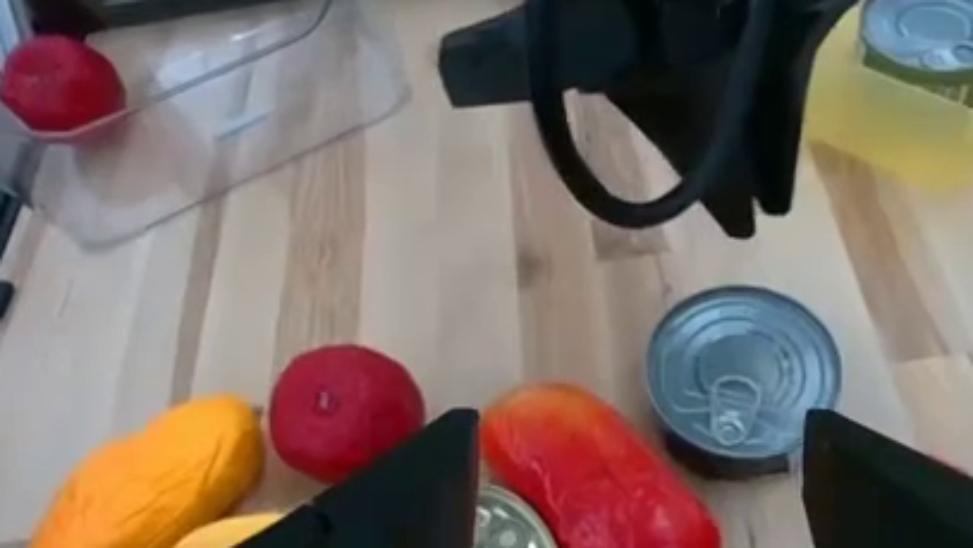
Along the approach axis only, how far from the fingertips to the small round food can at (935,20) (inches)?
Estimated 15.1 in.

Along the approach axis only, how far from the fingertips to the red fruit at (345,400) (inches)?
Estimated 8.0 in.

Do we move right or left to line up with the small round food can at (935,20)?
I'd say right.

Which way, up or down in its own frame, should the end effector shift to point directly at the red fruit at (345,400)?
Move the gripper down.

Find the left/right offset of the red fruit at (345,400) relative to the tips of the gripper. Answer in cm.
10.7 cm left or so.

